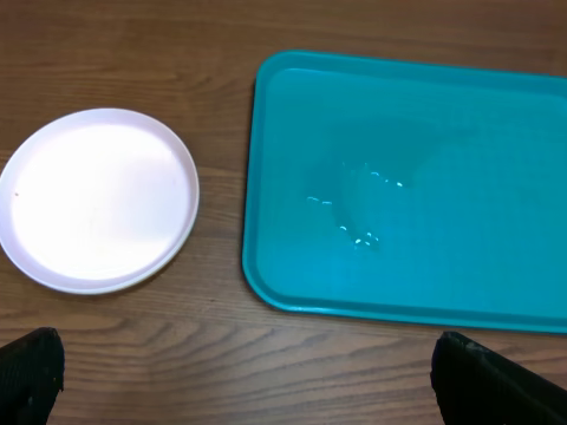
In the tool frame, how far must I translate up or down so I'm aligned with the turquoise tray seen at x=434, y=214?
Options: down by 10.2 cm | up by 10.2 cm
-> down by 10.2 cm
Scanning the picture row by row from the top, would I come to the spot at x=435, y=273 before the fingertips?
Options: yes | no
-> yes
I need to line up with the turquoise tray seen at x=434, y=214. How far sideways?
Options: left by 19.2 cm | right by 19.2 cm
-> right by 19.2 cm
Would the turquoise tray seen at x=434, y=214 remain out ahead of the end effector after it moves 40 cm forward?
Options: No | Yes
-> No
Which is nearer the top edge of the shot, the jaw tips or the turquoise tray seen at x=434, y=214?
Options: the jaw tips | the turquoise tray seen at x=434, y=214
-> the turquoise tray seen at x=434, y=214
